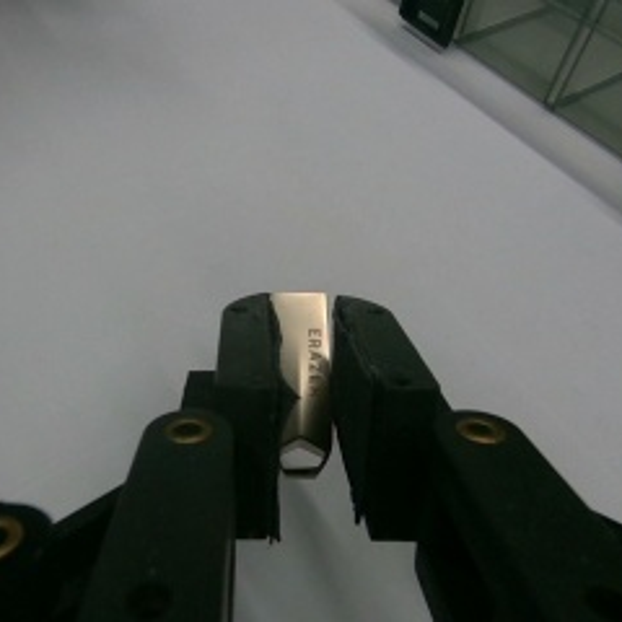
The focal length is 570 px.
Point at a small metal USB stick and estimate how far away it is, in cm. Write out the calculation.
Location: (299, 307)
Edge pixels: (299, 295), (310, 476)
Size in pixels = sqrt((310 - 299)**2 + (476 - 295)**2) = 181 px
Real size ~ 3.1 cm
Distance = focal length * real size / size in pixels = 570 * 3.1 / 181 = 9.8 cm
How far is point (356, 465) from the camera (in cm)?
7.9
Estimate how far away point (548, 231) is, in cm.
16.7
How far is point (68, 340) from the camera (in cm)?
14.5
